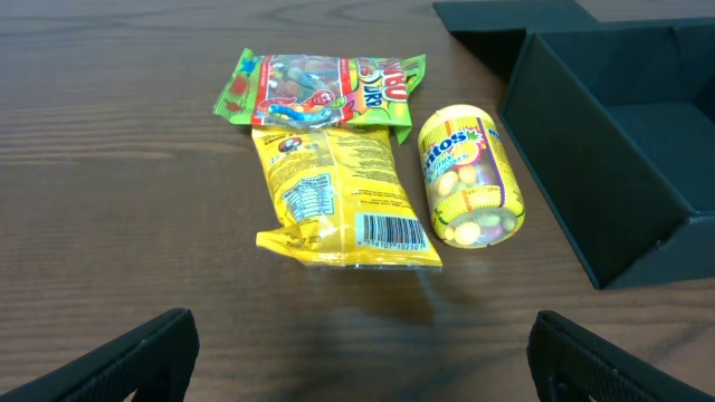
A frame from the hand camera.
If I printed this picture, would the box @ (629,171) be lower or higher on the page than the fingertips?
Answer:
higher
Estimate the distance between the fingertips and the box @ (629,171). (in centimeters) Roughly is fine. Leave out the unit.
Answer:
19
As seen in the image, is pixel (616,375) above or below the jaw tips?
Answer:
below
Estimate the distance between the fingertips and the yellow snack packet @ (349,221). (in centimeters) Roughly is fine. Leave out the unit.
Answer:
11
